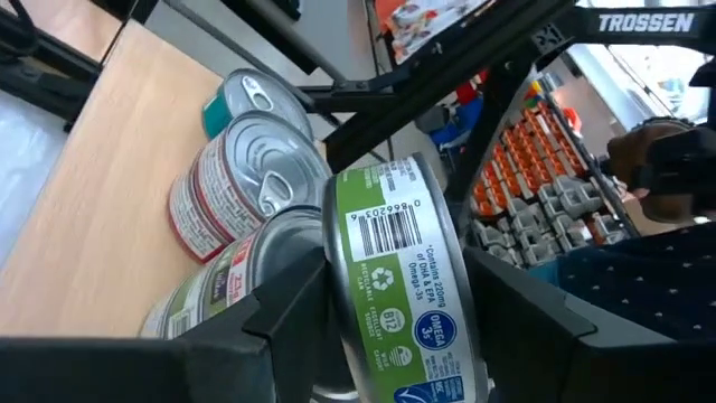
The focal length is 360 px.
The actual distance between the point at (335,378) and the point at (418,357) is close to 53 mm.
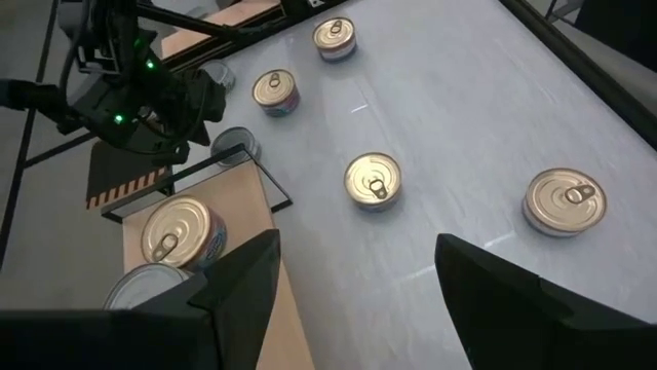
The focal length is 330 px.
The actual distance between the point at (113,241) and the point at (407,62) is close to 1761 mm.
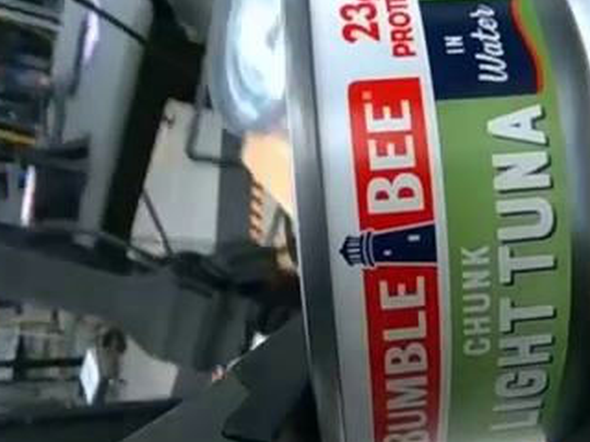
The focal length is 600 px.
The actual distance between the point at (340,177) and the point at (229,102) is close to 159 mm.
